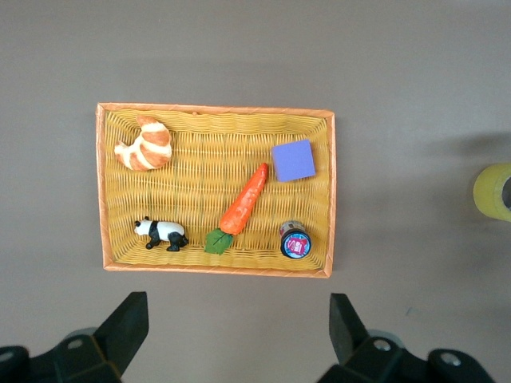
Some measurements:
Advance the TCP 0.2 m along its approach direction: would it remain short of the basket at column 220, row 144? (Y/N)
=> Y
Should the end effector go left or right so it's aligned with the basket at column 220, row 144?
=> Left, judging by the image.
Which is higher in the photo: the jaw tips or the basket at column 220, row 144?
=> In the photo, the basket at column 220, row 144 appears higher than the jaw tips.
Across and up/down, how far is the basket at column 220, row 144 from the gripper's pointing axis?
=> The gripper should go 0.059 m left and 0.120 m up.
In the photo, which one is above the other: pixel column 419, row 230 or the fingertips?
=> Pixel column 419, row 230 appears above the fingertips in the photo.
